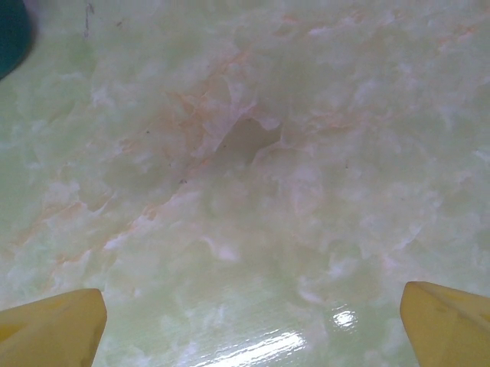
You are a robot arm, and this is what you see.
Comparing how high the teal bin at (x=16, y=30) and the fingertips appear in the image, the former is higher.
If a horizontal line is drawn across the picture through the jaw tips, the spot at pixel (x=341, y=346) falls below it.
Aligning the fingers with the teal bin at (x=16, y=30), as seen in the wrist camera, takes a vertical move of 82 mm up.
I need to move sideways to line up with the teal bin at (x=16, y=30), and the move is 149 mm left.
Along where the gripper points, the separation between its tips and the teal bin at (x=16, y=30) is 143 mm.
